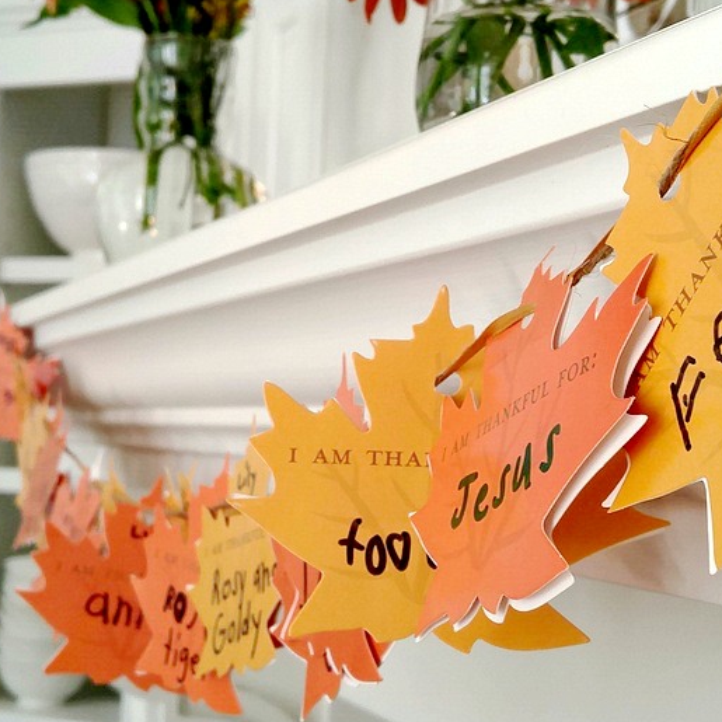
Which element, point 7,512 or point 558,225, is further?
point 7,512

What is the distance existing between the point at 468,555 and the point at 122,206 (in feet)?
2.92

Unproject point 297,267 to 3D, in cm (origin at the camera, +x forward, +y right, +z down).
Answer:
(50, -3, -4)

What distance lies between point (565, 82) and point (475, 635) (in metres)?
0.17

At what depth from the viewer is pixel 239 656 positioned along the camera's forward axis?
1.61ft

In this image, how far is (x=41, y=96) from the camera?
76.1 inches

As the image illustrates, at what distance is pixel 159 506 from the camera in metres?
0.66

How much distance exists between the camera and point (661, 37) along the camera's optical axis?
0.27 m

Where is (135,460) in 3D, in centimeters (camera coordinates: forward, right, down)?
(107, -21, 9)

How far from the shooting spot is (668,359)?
0.80 ft

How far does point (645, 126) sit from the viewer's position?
28cm

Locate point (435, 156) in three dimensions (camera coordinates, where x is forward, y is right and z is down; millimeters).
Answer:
(371, 24, -65)

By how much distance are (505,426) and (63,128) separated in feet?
6.02

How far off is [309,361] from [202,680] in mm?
160

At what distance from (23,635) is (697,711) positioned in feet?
4.94

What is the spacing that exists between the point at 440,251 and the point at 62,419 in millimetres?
761

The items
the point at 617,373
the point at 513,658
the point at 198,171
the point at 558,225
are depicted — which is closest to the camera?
the point at 617,373

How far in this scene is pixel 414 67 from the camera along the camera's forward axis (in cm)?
95

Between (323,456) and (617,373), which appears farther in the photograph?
(323,456)

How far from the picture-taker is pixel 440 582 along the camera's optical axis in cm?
30

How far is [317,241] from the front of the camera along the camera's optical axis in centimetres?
48

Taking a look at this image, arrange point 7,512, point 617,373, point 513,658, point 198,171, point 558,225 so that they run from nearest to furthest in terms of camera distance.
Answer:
point 617,373
point 558,225
point 513,658
point 198,171
point 7,512

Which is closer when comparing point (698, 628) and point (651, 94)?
point (651, 94)
